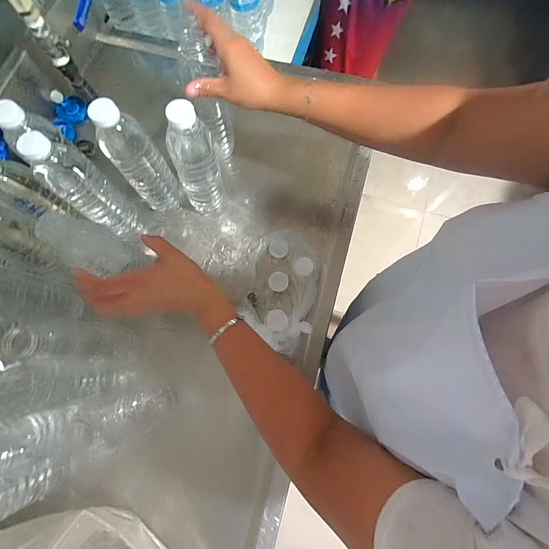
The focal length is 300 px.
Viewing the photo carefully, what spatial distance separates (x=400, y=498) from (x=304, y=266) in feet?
1.105

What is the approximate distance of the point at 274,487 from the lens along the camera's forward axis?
0.435 metres

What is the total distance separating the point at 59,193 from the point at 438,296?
45.0 cm

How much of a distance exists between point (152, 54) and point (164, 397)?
0.671 metres

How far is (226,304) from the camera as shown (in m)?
0.363

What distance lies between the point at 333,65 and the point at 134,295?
863mm

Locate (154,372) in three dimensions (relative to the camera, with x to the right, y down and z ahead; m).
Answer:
(-0.186, 0.152, 0.471)

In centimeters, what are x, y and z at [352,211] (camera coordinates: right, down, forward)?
(13.4, -10.9, 52.5)

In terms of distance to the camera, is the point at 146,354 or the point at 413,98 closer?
the point at 413,98

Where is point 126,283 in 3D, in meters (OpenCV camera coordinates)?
(-0.161, 0.010, 0.330)

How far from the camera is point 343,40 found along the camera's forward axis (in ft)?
2.631

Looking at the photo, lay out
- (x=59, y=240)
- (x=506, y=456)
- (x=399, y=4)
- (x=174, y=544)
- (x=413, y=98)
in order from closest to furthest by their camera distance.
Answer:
(x=506, y=456) < (x=59, y=240) < (x=413, y=98) < (x=174, y=544) < (x=399, y=4)

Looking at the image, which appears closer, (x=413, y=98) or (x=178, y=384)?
(x=413, y=98)

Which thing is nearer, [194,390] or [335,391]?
[335,391]

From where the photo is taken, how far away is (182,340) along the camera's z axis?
0.493 m

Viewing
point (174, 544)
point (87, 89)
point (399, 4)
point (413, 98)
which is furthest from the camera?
point (399, 4)

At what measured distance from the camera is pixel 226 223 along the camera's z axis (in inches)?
20.88

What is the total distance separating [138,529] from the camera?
0.372m

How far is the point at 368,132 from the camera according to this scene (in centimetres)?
38.7

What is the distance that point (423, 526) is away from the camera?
0.179 m

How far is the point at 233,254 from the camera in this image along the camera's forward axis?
51.5 centimetres

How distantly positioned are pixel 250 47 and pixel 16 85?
16.84 inches

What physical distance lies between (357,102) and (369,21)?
1.931 feet
